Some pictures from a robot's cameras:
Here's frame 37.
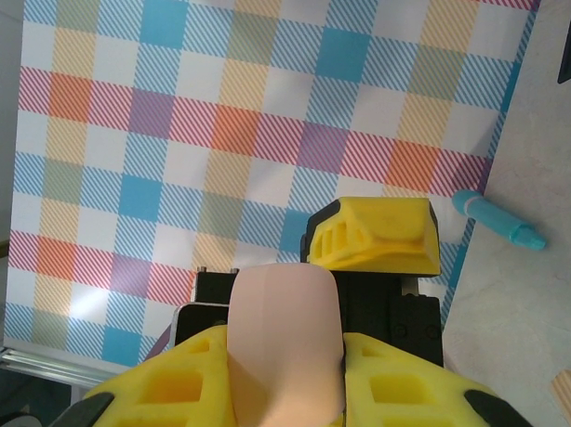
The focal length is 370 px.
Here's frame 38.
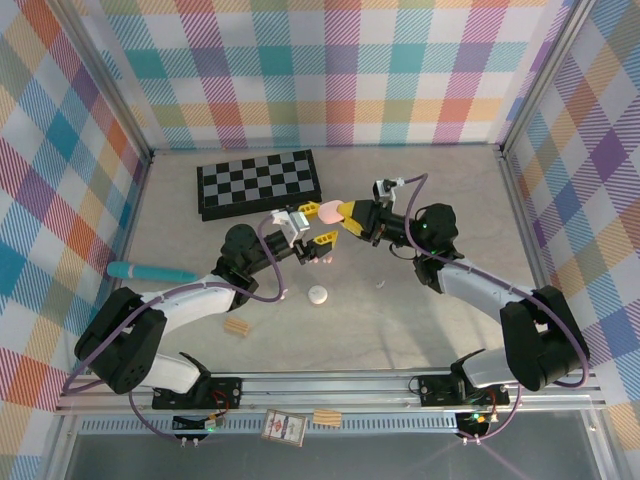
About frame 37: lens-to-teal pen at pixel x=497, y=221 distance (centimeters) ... 51.5
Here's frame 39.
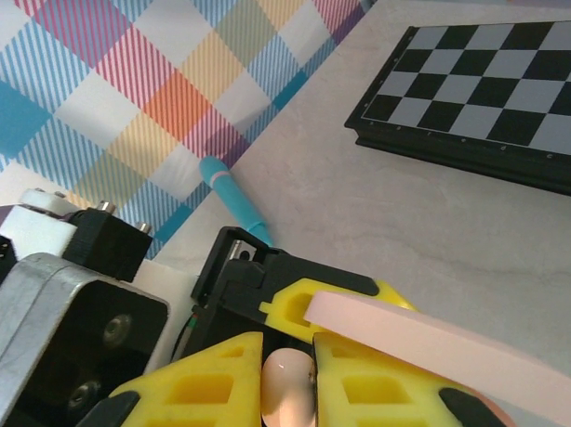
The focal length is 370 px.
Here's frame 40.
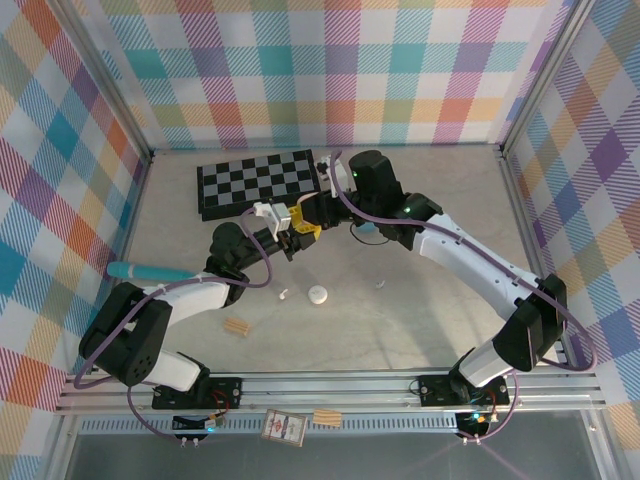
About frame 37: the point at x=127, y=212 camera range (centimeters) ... 76.9
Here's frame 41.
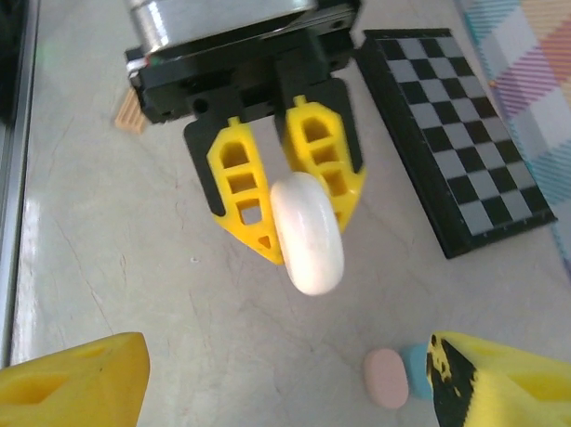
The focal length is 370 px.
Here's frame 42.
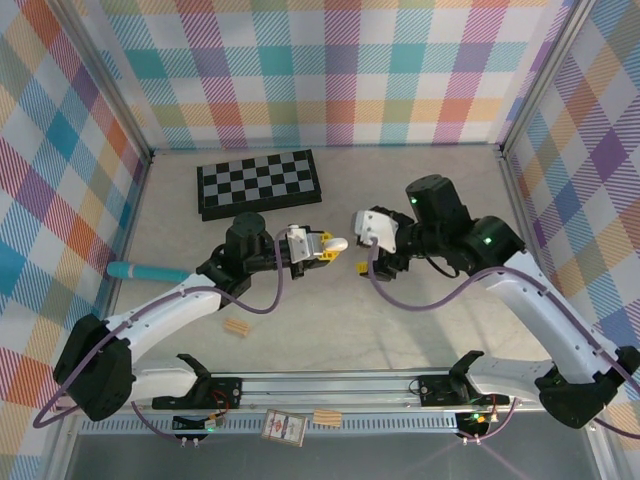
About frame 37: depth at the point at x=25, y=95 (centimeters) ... 75.3
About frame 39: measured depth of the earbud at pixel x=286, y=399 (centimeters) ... 8.0
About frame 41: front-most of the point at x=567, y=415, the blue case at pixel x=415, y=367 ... point at x=567, y=415
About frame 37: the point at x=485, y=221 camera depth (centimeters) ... 54.9
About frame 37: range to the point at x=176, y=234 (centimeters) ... 76.6
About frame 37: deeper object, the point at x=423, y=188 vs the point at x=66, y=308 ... point at x=66, y=308
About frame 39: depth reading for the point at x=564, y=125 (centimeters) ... 33.7
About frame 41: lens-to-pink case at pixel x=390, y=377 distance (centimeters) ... 38.4
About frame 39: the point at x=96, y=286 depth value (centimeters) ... 8.6
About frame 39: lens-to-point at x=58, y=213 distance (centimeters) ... 11.0
